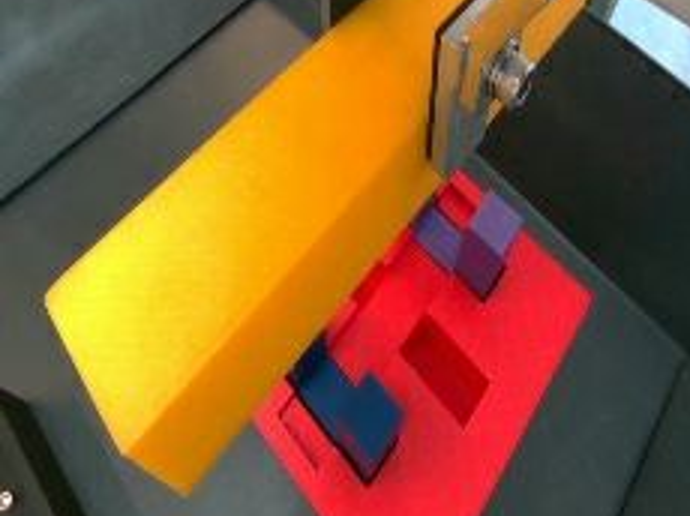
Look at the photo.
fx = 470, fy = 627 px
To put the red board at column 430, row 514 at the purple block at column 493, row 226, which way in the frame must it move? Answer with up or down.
up
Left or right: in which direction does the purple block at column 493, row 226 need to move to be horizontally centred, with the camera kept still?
left
